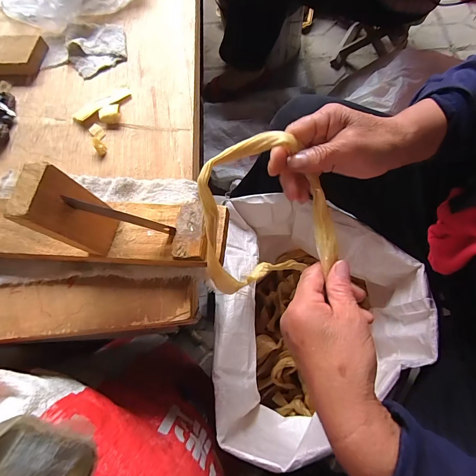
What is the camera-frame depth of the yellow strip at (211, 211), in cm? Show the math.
Edges: (268, 131), (297, 270)
Actual span across the view ≈ 12.9 cm
Span in the image = sqrt((297 - 268)^2 + (270 - 131)^2) = 142 px
Focal length ≈ 310 px
Distance from the camera = focal length * actual span / span in the image = 310 * 12.9 / 142 = 28.2 cm
